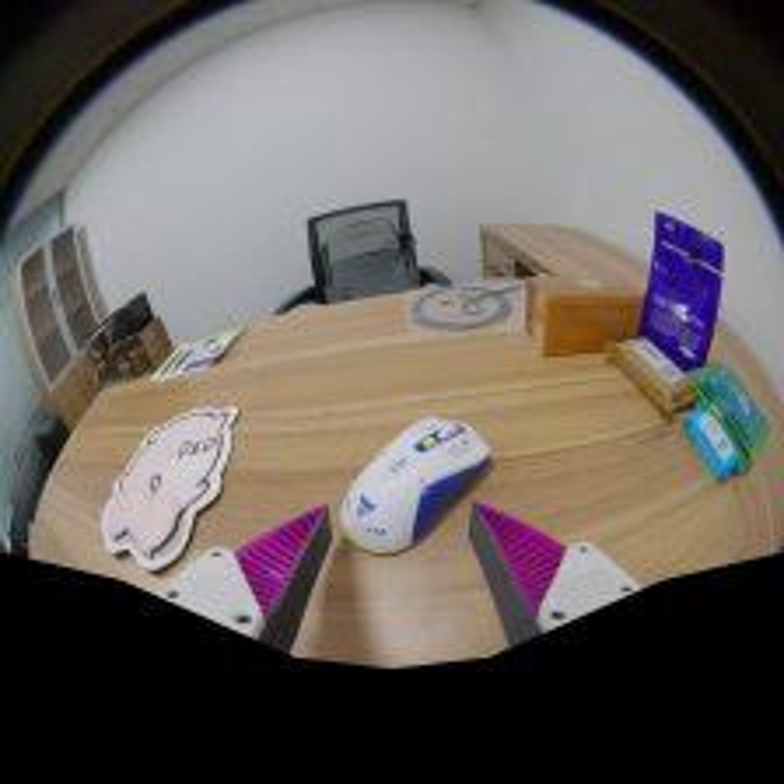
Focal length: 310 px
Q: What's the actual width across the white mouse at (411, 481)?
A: About 6.1 cm across.
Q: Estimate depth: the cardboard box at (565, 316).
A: That's 32.0 cm.
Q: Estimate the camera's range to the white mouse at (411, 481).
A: Somewhere near 20.1 cm.
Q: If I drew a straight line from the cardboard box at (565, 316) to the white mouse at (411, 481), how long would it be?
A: 27.4 cm
